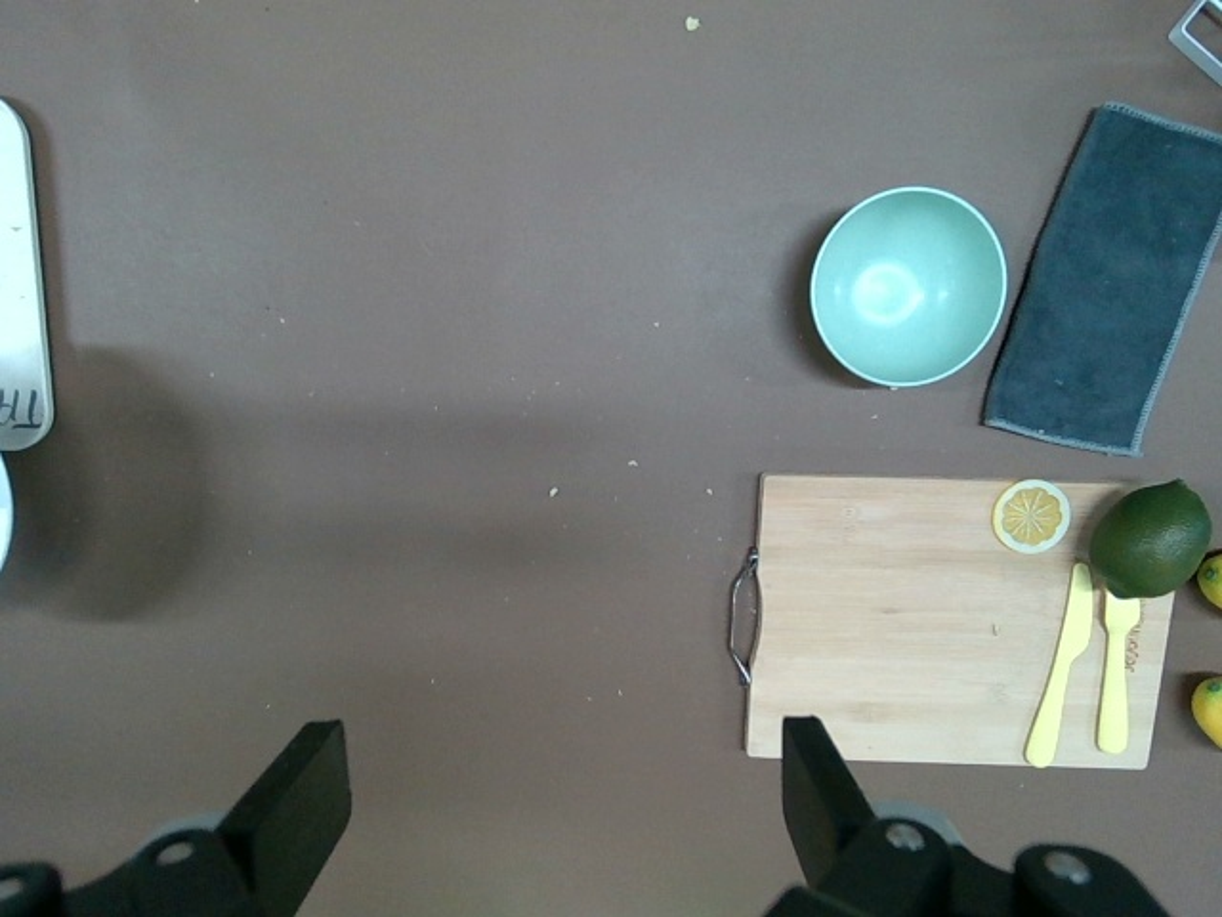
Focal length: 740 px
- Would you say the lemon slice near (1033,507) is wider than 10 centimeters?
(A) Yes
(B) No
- (B) No
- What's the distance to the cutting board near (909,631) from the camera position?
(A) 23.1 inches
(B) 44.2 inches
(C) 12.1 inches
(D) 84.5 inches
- (A) 23.1 inches
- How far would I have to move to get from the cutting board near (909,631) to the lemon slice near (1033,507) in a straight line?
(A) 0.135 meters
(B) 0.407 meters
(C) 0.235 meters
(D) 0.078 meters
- (A) 0.135 meters
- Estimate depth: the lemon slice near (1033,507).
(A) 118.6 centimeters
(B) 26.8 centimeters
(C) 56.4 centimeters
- (C) 56.4 centimeters
